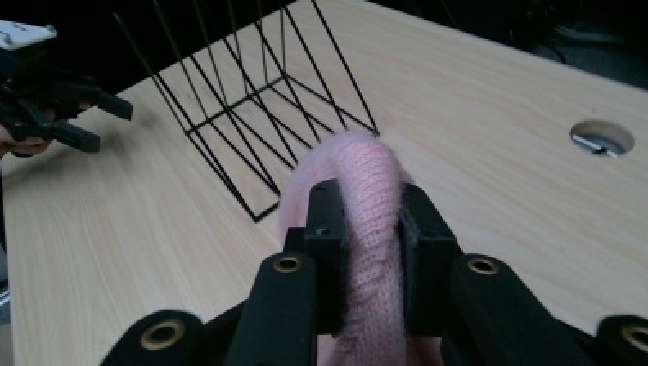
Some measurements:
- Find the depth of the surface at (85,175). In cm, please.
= 44.3
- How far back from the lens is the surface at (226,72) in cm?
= 53.5
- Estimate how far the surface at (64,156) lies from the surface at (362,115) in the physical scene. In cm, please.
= 40.3
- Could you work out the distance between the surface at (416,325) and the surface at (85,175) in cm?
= 48.4
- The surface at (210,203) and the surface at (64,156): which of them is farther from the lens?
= surface at (64,156)
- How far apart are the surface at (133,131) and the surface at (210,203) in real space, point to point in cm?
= 20.5
